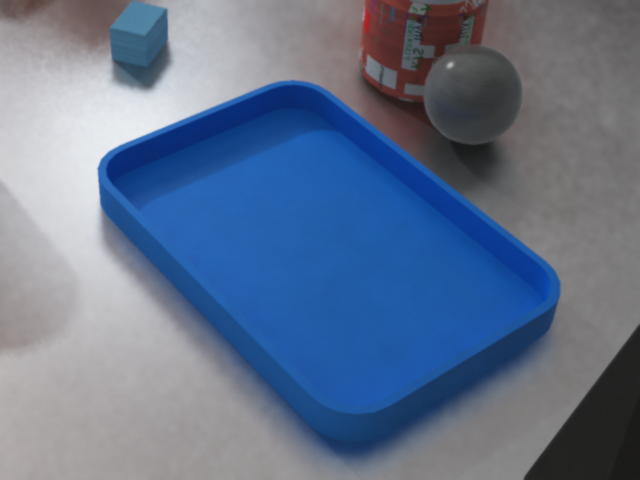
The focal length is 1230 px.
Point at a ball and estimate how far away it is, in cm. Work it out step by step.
Location: (473, 94)
Endpoints: (438, 129), (508, 58)
Size in pixels = √((508 − 438)² + (129 − 58)²) = 100 px
Real size ≈ 6.5 cm
Depth = focal length × real size ÷ size in pixels = 1230 × 6.5 ÷ 100 = 80.0 cm
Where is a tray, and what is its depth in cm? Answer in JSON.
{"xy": [328, 255], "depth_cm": 74.6}
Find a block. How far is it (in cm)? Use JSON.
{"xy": [139, 34], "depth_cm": 86.5}
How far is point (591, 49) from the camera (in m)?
0.936
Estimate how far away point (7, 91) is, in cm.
85.3
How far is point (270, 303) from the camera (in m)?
0.713
